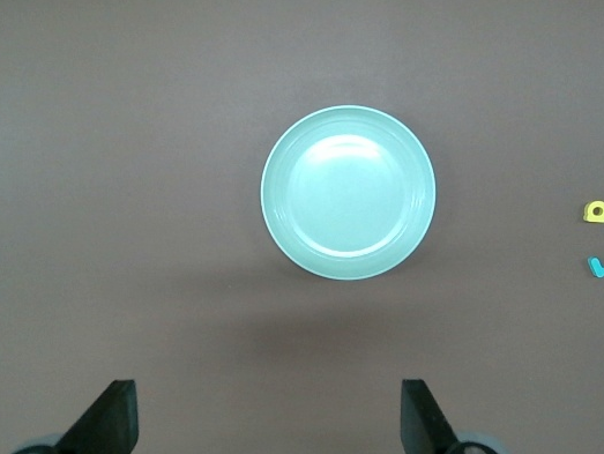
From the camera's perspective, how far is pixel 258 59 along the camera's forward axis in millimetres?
516

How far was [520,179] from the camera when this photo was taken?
0.525 meters

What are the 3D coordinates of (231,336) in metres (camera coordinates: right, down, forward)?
(-0.088, 0.136, 0.558)

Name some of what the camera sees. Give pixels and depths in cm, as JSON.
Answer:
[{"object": "green plate", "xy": [349, 193], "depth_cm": 52.6}]

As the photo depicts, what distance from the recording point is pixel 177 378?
567mm

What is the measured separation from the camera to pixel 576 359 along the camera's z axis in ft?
1.802

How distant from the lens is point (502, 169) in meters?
0.524

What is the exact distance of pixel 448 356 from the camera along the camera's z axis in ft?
1.815

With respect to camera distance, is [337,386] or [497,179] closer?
[497,179]

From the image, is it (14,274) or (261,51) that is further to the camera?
(14,274)

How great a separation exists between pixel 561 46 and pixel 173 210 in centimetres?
48.9

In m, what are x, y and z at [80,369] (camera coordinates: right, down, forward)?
(-0.284, 0.182, 0.570)

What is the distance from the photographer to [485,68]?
1.674 ft

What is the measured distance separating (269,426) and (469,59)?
508 millimetres

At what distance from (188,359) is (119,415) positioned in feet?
1.475

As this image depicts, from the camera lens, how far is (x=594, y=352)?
21.57 inches

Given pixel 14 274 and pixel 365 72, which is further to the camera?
pixel 14 274

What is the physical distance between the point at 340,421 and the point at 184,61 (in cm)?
47.9
